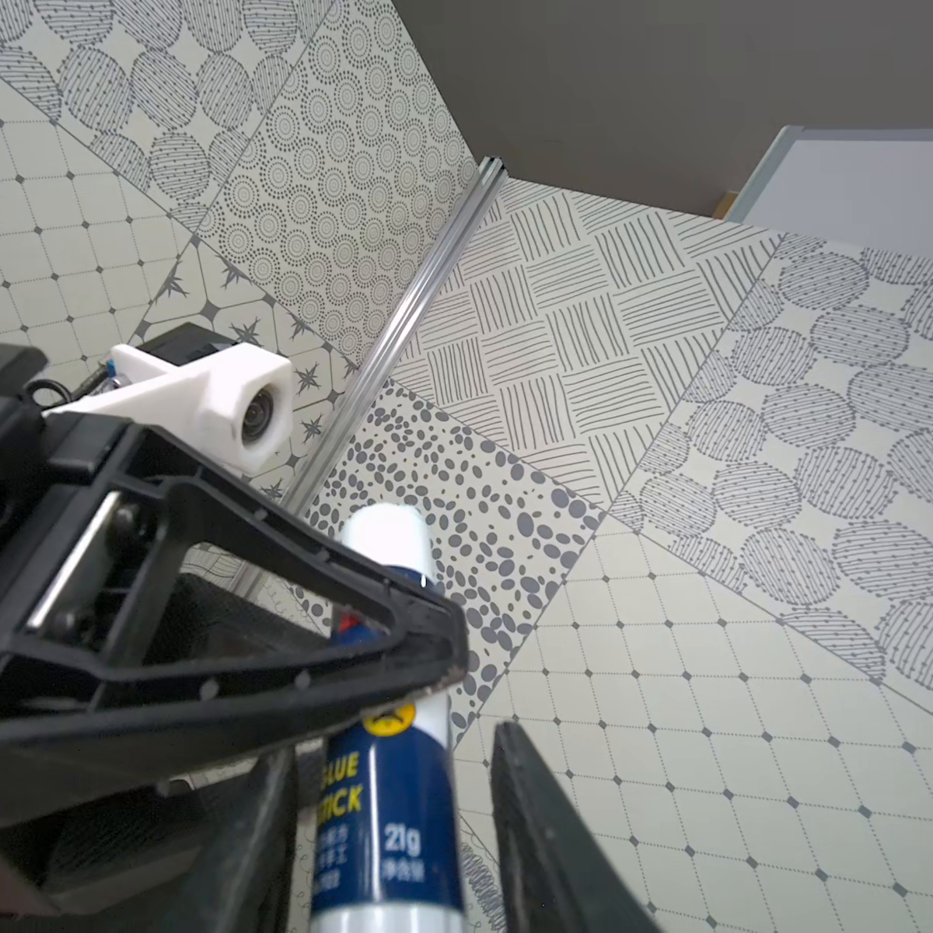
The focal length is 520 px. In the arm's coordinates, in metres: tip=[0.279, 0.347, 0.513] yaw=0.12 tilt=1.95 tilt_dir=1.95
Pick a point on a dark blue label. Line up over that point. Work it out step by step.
Dark blue label: pixel (390, 809)
Spot straight below the gripper: (392, 754)
Error right in the picture ≈ 0.000 m
Error up in the picture ≈ -0.013 m
Picture right, in the arm's axes = (cos(yaw), sin(yaw)) = (cos(0.12), sin(0.12)) = (0.993, 0.120)
Picture up, in the arm's axes = (-sin(yaw), cos(yaw)) = (-0.120, 0.993)
Move = error right × picture right + error up × picture up = 0.000 × (0.993, 0.120) + (-0.013) × (-0.120, 0.993) = (0.002, -0.013) m
New position = tip + move = (0.279, 0.347) + (0.002, -0.013) = (0.281, 0.334) m
Length of the move = √(0.002² + (-0.013)²) = 0.013 m
Lined up already (within 0.02 m)? 0.013 < 0.02, so yes
